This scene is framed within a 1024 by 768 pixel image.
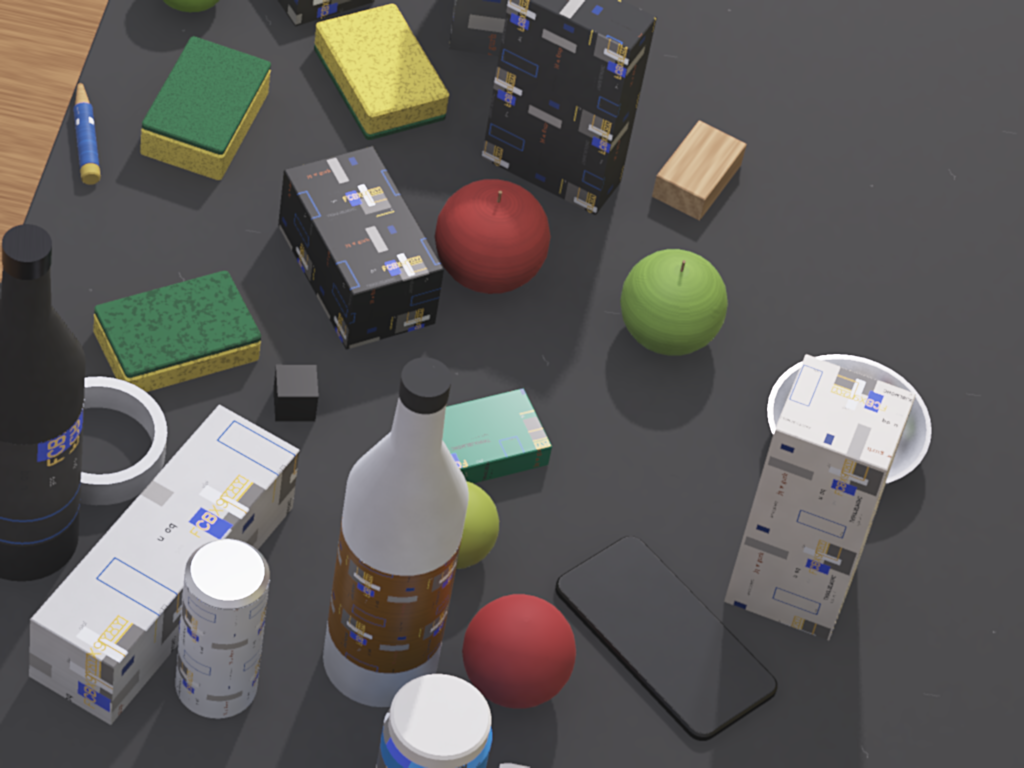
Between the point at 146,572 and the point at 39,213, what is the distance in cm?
37.4

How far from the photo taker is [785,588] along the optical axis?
2.323 m

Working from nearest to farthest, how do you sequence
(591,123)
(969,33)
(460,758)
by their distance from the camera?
1. (460,758)
2. (591,123)
3. (969,33)

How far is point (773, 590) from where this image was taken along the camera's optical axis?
2329mm

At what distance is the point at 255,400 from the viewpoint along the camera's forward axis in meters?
2.417

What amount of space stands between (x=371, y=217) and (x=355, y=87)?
0.525 ft

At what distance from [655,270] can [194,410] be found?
1.110ft

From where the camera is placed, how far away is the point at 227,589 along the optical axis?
7.062 ft

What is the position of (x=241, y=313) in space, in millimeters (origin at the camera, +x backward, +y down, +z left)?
(-2428, -49, 189)

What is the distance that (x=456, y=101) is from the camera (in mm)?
2616

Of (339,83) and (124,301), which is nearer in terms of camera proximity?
(124,301)

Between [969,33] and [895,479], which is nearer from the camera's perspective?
[895,479]

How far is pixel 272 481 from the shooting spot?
7.521ft

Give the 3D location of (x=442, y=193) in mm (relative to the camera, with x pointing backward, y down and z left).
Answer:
(-2557, -140, 51)

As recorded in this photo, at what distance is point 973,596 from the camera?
93.96 inches

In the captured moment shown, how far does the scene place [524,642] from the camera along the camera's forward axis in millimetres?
2231

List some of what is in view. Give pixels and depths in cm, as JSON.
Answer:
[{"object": "box", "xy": [568, 94], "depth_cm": 248.7}]

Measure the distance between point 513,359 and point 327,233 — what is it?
0.160 m
